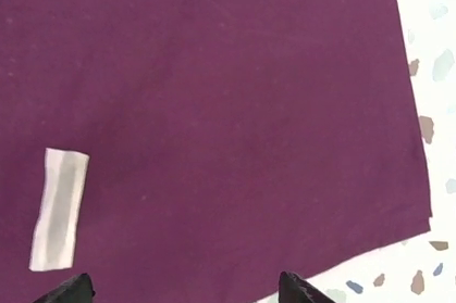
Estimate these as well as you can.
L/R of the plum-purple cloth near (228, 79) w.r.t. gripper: Right.
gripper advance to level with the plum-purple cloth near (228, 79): 0.136 m.
